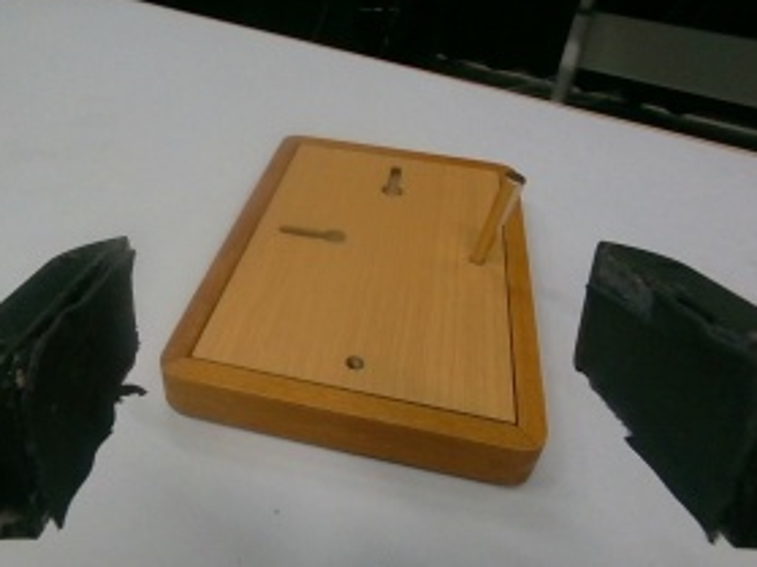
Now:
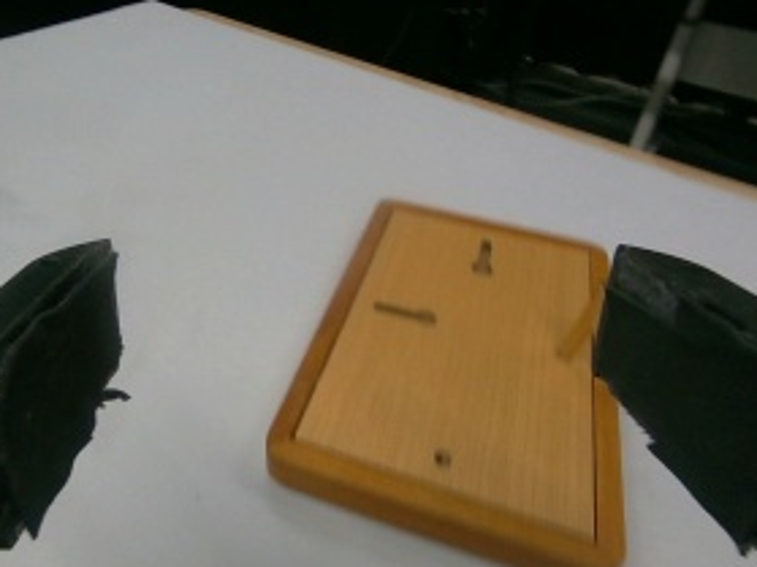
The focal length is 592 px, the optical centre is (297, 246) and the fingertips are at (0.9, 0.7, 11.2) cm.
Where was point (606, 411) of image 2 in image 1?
[522, 305]
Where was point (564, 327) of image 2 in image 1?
[474, 235]
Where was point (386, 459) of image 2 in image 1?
[294, 368]
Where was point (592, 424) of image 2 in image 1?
[509, 319]
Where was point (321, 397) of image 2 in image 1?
[222, 315]
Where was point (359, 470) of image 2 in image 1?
[264, 381]
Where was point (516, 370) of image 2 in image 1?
[429, 276]
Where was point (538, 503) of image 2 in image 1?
[456, 394]
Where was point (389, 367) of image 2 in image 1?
[295, 283]
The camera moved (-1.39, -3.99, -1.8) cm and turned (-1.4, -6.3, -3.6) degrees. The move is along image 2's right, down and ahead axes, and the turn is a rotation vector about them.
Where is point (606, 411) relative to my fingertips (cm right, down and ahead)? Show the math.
Match in image 1: (522, 305)
Lens distortion: small
Corrected for the turn = (522, 305) rotated by (1.4, 6.3, 3.6) degrees = (595, 310)
Shift in y = 310 - 411 = -101 px
Pixels from centre = 310 - 246 = 64 px
Depth = (focal length * move down - pixels from centre * move ahead) / shift = (592 * (-3.99) - 64 * (-1.8)) / (-101) = (-2362.08 - (-115.2)) / (-101) = -2246.88 / (-101) = 22.2 cm
Right of the camera = (x - centre x) * depth / focal length = (606 - 297) * 22.2 / 592 = 11.6 cm
Down from the camera = (y - centre y) * depth / focal length = (411 - 246) * 22.2 / 592 = 6.2 cm
From the fingertips = (right, down, depth) - fingertips = (11.6, 6.2, 22.2) - (0.9, 0.7, 11.2) = (10.7, 5.5, 11.0) cm
Would the fingertips close on that exact spot? no
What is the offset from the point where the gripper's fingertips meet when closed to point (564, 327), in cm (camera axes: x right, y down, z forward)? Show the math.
Match in image 1: (474, 235)
Lens distortion: small
Corrected for the turn = (474, 235) rotated by (1.4, 6.3, 3.6) degrees = (549, 233)
Shift in y = 233 - 327 = -94 px
Pixels from centre = 233 - 246 = -13 px
Depth = (focal length * move down - pixels from centre * move ahead) / shift = (592 * (-3.99) - (-13) * (-1.8)) / (-94) = (-2362.08 - 23.4) / (-94) = -2385.48 / (-94) = 25.4 cm
Right of the camera = (x - centre x) * depth / focal length = (564 - 297) * 25.4 / 592 = 11.5 cm
Down from the camera = (y - centre y) * depth / focal length = (327 - 246) * 25.4 / 592 = 3.5 cm
From the fingertips = (right, down, depth) - fingertips = (11.5, 3.5, 25.4) - (0.9, 0.7, 11.2) = (10.6, 2.8, 14.2) cm
Would the fingertips close on that exact spot? no
